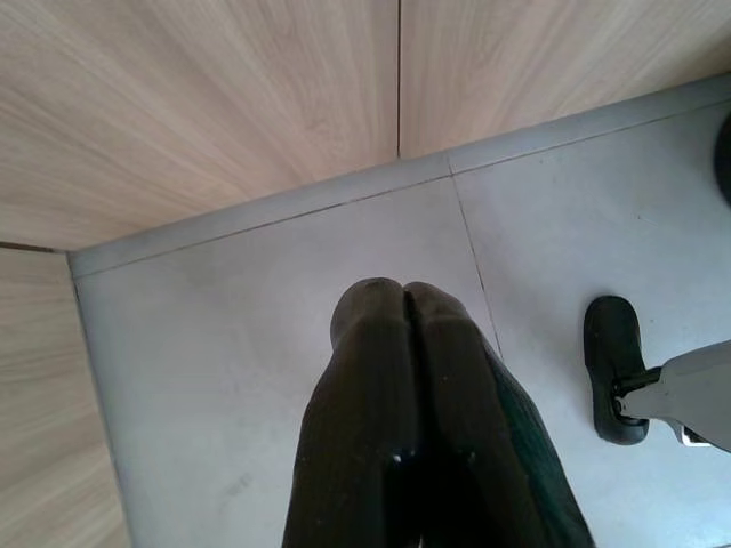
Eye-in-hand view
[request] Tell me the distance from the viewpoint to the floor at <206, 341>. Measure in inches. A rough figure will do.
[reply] 27
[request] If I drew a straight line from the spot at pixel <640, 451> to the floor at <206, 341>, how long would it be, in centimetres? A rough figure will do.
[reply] 63
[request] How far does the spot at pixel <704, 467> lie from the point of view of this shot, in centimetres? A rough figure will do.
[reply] 62
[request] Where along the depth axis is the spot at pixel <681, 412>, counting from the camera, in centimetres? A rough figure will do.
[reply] 47
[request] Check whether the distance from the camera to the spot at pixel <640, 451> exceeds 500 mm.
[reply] Yes
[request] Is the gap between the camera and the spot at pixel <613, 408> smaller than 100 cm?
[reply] Yes
